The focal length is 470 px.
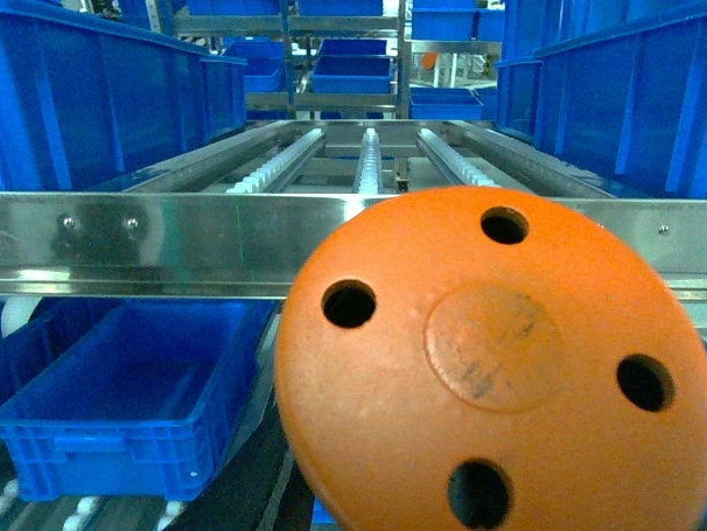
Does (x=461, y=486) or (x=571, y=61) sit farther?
(x=571, y=61)

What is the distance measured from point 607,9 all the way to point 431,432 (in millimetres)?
889

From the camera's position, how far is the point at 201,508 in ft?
0.217

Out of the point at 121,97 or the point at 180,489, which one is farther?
the point at 180,489

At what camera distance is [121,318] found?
3.528ft

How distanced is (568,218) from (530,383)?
1.24 inches

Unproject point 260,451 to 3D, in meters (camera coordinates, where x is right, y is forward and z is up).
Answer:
(-0.015, 0.077, -0.031)

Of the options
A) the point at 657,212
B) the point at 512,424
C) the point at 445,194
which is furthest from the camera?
the point at 657,212

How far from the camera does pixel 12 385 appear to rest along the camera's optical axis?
0.980m

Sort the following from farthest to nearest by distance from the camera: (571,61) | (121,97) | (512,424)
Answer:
(571,61) > (121,97) > (512,424)

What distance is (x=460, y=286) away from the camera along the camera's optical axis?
7.2 centimetres

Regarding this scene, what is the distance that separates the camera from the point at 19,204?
0.399m

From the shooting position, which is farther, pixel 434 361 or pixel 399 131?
pixel 399 131

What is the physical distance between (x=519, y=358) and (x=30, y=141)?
1.548 feet

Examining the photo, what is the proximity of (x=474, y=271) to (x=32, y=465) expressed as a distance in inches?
35.61

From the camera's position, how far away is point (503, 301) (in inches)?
2.76

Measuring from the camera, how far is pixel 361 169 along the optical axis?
724 millimetres

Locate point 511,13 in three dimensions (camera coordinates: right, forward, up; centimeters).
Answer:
(36.4, 107.2, 58.1)

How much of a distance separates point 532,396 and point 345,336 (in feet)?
0.092

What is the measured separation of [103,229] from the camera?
0.407 metres

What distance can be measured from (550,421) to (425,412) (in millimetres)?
17

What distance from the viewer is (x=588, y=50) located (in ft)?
1.943

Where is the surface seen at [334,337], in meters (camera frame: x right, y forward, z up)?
(-0.003, 0.071, -0.011)
